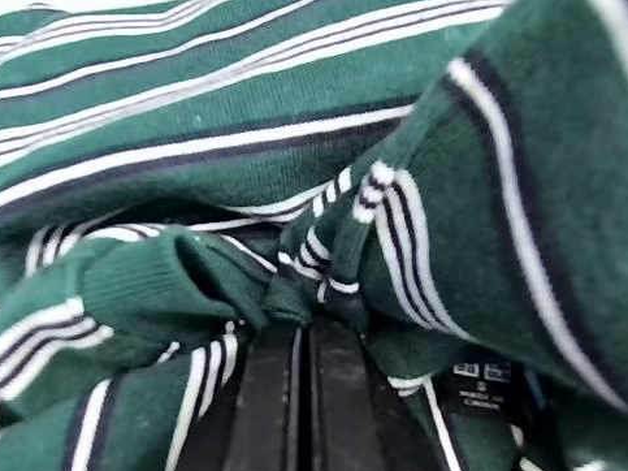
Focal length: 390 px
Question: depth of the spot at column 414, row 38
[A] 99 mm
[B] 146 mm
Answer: A

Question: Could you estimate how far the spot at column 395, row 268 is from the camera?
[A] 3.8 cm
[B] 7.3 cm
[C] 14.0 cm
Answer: B

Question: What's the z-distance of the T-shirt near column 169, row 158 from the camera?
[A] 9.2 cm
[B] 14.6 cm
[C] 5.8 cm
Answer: A

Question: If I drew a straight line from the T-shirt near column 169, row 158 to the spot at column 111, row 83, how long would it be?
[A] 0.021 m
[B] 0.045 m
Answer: B

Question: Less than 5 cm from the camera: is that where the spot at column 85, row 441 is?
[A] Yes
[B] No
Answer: B

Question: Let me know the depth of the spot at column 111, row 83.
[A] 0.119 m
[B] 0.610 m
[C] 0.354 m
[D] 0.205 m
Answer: A

